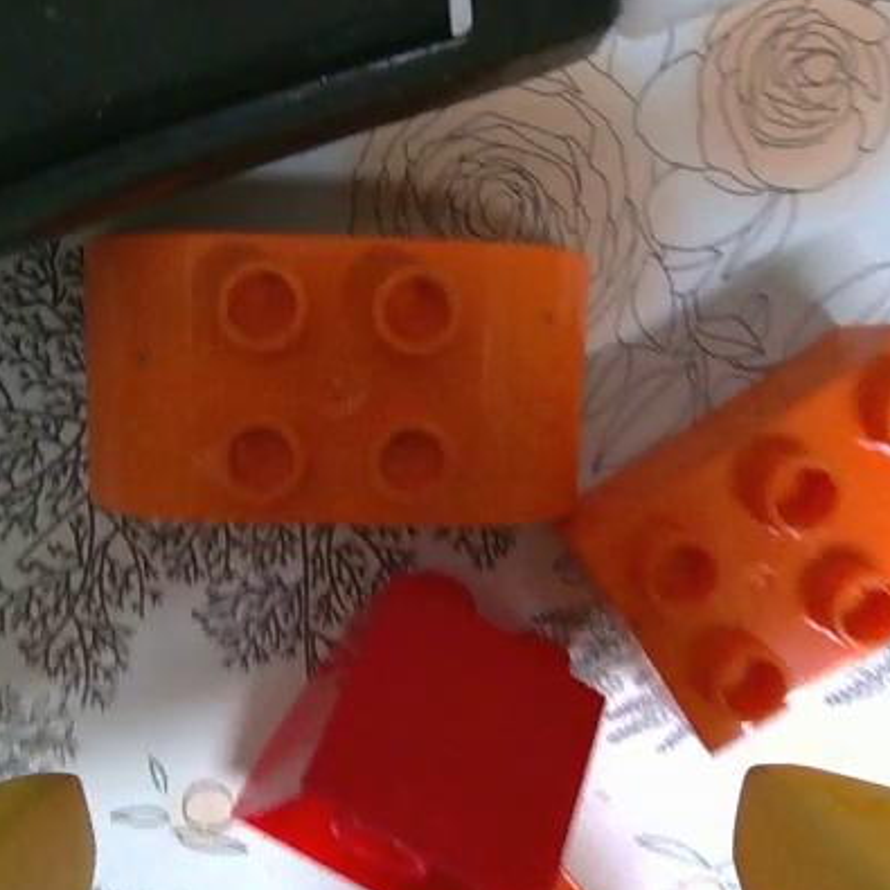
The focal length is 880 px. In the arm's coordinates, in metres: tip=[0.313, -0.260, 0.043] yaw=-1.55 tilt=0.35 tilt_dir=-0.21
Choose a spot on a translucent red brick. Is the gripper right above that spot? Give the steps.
Translucent red brick: at (424, 769)
Spot straight below the gripper: (410, 786)
Offset right in the image ≈ 0.002 m
Offset up in the image ≈ 0.001 m
Image right, in the arm's axes = (cos(yaw), sin(yaw)) = (cos(-1.55), sin(-1.55)) = (0.021, -1.000)
Image up, in the arm's axes = (-sin(yaw), cos(yaw)) = (1.000, 0.021)
Move = offset right × image right + offset up × image up = 0.002 × (0.021, -1.000) + 0.001 × (1.000, 0.021) = (0.001, -0.002) m
Target = tip + move = (0.313, -0.260) + (0.001, -0.002) = (0.314, -0.262) m
Length of the move = √(0.001² + (-0.002)²) = 0.002 m
Lined up (within 0.02 m)? 0.002 < 0.02, so yes
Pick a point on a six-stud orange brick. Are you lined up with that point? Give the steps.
Six-stud orange brick: at (796, 532)
Spot straight below the gripper: (410, 786)
Offset right in the image ≈ 0.045 m
Offset up in the image ≈ 0.027 m
Image right, in the arm's axes = (cos(yaw), sin(yaw)) = (cos(-1.55), sin(-1.55)) = (0.021, -1.000)
Image up, in the arm's axes = (-sin(yaw), cos(yaw)) = (1.000, 0.021)
Move = offset right × image right + offset up × image up = 0.045 × (0.021, -1.000) + 0.027 × (1.000, 0.021) = (0.028, -0.044) m
Target = tip + move = (0.313, -0.260) + (0.028, -0.044) = (0.341, -0.304) m
Length of the move = √(0.028² + (-0.044)²) = 0.052 m
Lined up (within 0.02 m)? 0.052 ≥ 0.02, so no
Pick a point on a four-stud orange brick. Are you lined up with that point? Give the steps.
Four-stud orange brick: at (334, 375)
Spot straight below the gripper: (410, 786)
Offset right in the image ≈ -0.008 m
Offset up in the image ≈ 0.046 m
Image right, in the arm's axes = (cos(yaw), sin(yaw)) = (cos(-1.55), sin(-1.55)) = (0.021, -1.000)
Image up, in the arm's axes = (-sin(yaw), cos(yaw)) = (1.000, 0.021)
Move = offset right × image right + offset up × image up = -0.008 × (0.021, -1.000) + 0.046 × (1.000, 0.021) = (0.046, 0.009) m
Target = tip + move = (0.313, -0.260) + (0.046, 0.009) = (0.359, -0.251) m
Length of the move = √(0.046² + 0.009²) = 0.047 m
Lined up (within 0.02 m)? 0.047 ≥ 0.02, so no
